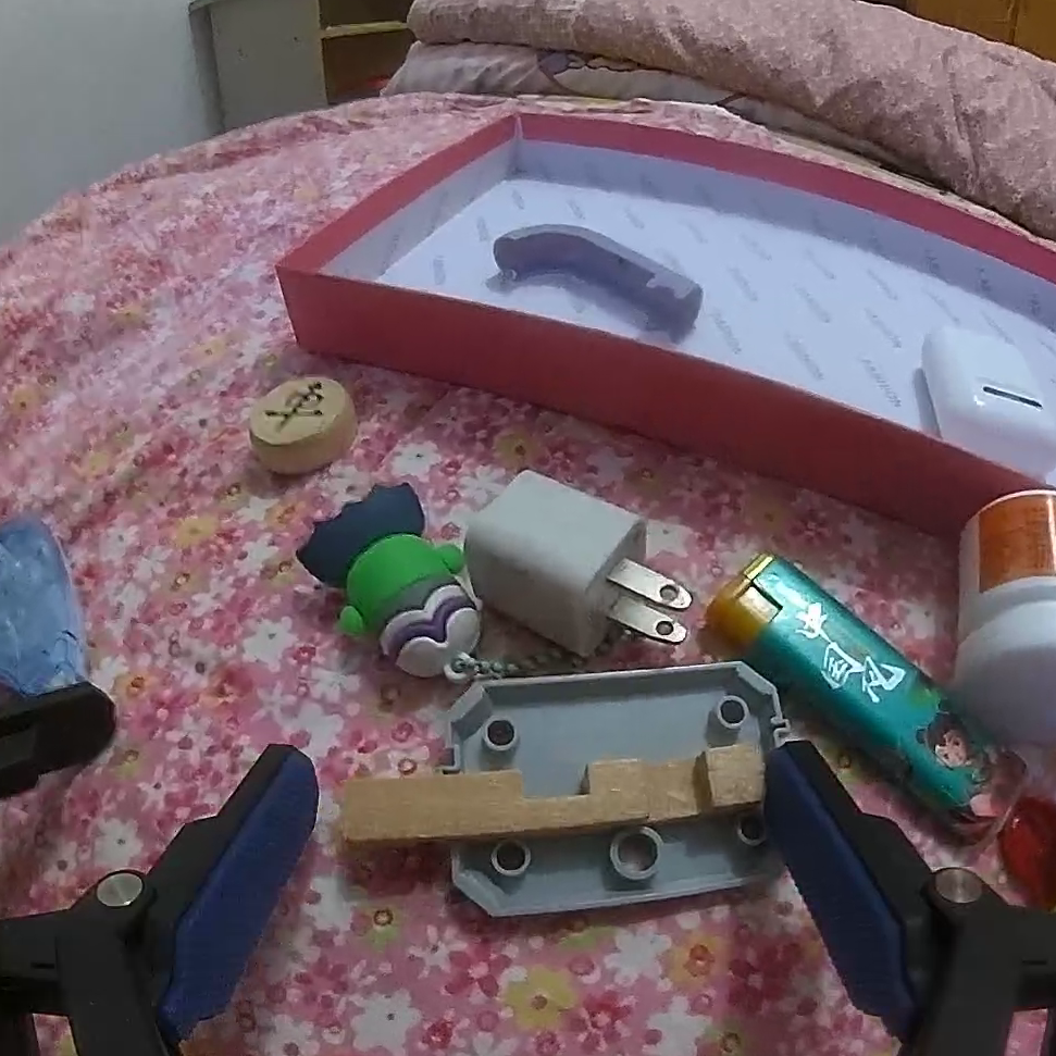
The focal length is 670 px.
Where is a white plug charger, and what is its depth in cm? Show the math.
Pixel: (556, 559)
Edges: (477, 514), (684, 627)
Apparent span = sqrt((684 - 477)^2 + (627 - 514)^2) = 236 px
Real span: about 4.8 cm
Distance = focal length * real span / apparent span = 670 * 4.8 / 236 = 13.6 cm
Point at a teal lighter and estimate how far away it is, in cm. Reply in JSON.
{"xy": [773, 612], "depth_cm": 13.3}
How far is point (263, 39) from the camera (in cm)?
103.5
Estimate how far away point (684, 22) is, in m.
0.549
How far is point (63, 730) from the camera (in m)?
0.113
